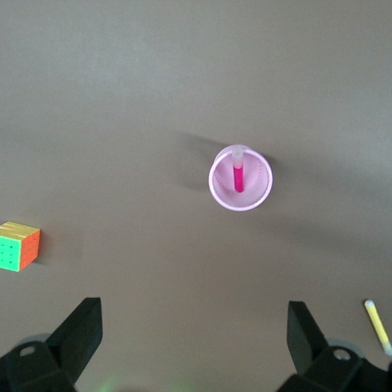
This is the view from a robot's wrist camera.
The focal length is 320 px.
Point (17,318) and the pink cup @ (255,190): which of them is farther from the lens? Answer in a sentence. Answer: Checking point (17,318) against the pink cup @ (255,190), the farther from the camera turns out to be point (17,318).
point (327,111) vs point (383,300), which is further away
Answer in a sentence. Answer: Of point (327,111) and point (383,300), the one with the larger depth is point (383,300).
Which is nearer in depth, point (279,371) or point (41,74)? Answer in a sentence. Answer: Depth-wise, of point (279,371) and point (41,74), the nearer is point (41,74).
